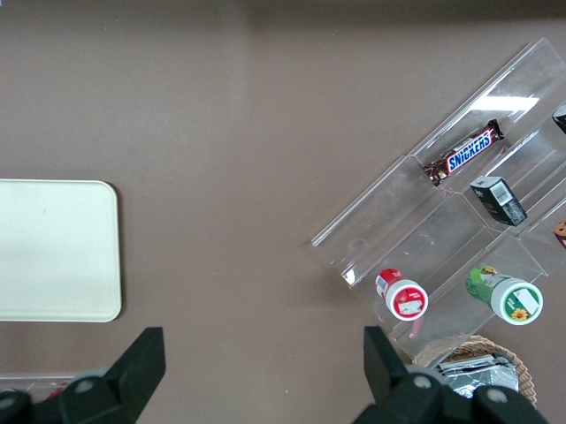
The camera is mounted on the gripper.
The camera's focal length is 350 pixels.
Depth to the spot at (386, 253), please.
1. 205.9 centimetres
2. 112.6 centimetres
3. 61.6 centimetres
3
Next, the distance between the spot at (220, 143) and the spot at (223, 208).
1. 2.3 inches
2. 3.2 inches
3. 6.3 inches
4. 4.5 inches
4
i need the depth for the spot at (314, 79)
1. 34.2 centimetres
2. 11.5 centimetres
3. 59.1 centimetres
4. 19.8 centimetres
3
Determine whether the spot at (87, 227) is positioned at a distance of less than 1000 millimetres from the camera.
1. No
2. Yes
2
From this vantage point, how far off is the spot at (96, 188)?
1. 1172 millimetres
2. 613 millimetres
2
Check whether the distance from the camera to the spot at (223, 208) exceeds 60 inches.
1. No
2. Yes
1
